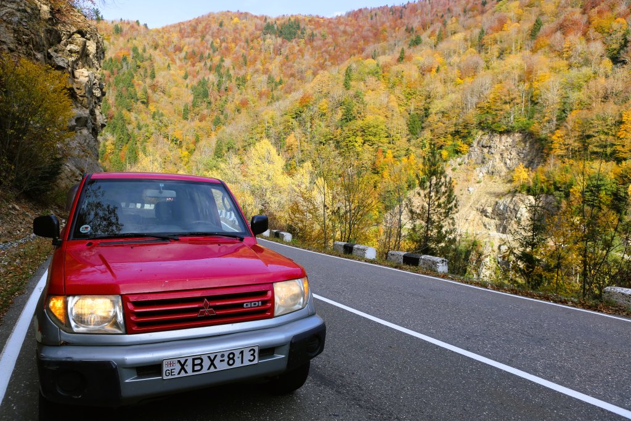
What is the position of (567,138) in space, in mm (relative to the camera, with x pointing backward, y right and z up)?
(-61000, 43112, 12348)

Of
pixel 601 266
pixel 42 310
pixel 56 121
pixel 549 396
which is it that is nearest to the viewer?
pixel 42 310

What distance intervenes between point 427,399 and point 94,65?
47.0 m

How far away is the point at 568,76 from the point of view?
248 ft

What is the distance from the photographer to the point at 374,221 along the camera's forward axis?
24984 millimetres

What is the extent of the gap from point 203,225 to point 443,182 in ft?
88.0

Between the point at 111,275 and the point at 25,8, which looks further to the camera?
the point at 25,8

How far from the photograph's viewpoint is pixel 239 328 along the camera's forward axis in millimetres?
2248

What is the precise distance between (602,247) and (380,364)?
10.5m

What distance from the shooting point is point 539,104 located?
73250 millimetres

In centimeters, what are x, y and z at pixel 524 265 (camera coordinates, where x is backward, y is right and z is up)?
(-1584, 931, -247)

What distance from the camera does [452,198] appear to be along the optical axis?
27.5m

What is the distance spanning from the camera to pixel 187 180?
12.1 feet

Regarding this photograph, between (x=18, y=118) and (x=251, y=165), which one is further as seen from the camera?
(x=251, y=165)

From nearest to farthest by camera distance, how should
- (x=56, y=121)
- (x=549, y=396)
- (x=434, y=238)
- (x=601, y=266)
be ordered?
(x=549, y=396) → (x=601, y=266) → (x=56, y=121) → (x=434, y=238)

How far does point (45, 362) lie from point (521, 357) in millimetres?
4213

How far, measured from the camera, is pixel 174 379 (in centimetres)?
201

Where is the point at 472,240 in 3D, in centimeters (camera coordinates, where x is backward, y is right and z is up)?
(-4572, 2021, -388)

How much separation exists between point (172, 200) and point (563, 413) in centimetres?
376

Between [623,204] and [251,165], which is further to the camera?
[251,165]

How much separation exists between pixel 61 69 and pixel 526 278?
113ft

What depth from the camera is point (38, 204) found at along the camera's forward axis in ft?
66.6

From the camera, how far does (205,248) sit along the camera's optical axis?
110 inches
